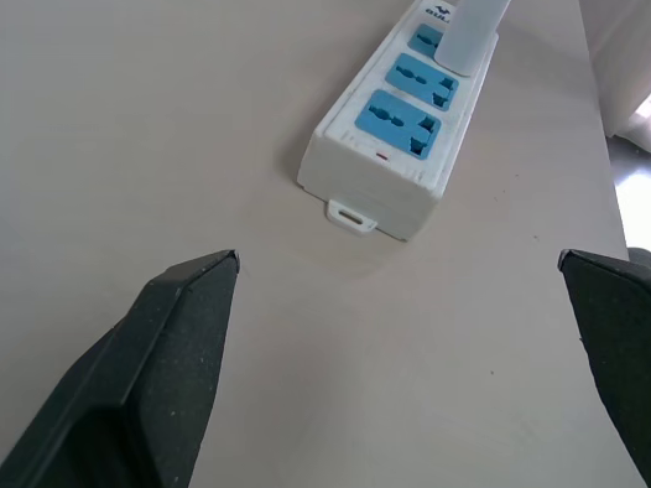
Does the point at (583, 218) appear deeper in the image than the white block near (478, 14)? (yes/no)
yes

which of the point at (172, 470) and the point at (540, 473) does the camera see from farther away
the point at (540, 473)

How far does the camera sit from the point at (524, 419)?
around 17.4 centimeters

Depth of the point at (436, 191) from the viewer?
around 18.7 centimeters

Based on this photo, what's the distance between the white block near (478, 14) and the point at (463, 57)?
around 2.1 centimeters

How far off is the point at (443, 268) from whoever took this picture?
around 20.9 centimeters

Checking: how far is the point at (463, 57) from my camera right now?
around 23.5 centimeters

